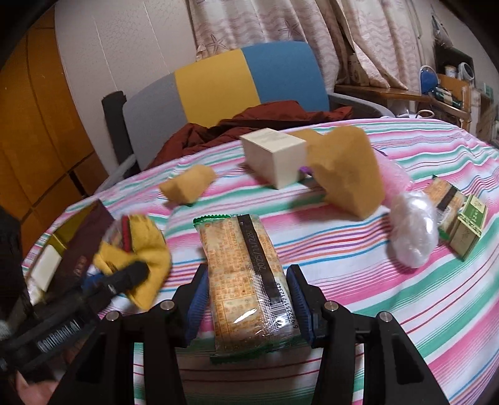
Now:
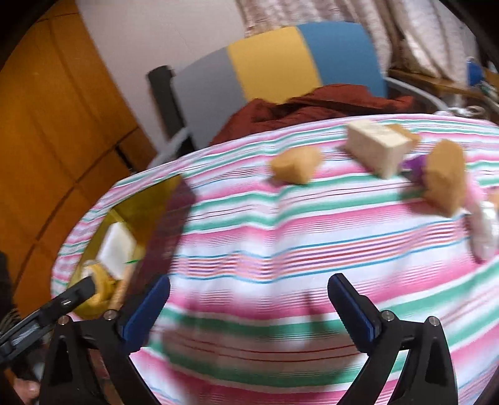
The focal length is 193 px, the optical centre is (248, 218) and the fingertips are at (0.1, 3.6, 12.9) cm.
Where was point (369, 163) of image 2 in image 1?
[264, 174]
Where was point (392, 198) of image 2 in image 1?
[279, 208]
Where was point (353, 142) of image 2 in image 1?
[248, 155]
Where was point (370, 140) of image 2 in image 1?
[258, 148]
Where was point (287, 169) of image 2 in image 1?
[172, 190]
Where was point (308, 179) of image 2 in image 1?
[194, 199]
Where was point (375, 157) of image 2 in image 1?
[266, 166]
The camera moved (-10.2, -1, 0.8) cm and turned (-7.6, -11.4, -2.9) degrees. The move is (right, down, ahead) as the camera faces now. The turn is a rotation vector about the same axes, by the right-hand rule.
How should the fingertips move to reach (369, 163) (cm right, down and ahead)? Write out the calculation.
Same point in image 1: (264, 174)
Lens distortion: too large to triangulate
Estimated depth ~ 22.9 cm
Right of the camera ~ 17.4 cm
Down from the camera ~ -8.0 cm
From the fingertips = (right, down, depth) - fingertips = (17.4, -8.0, 22.9) - (0.1, 3.6, 12.9) = (17.3, -11.6, 10.0) cm
Between the fingers? no
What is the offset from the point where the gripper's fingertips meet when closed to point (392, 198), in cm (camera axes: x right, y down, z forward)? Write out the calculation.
Same point in image 1: (279, 208)
Lens distortion: too large to triangulate
Estimated depth ~ 18.6 cm
Right of the camera ~ 17.7 cm
Down from the camera ~ -2.5 cm
From the fingertips = (right, down, depth) - fingertips = (17.7, -2.5, 18.6) - (0.1, 3.6, 12.9) = (17.6, -6.1, 5.7) cm
Between the fingers? no
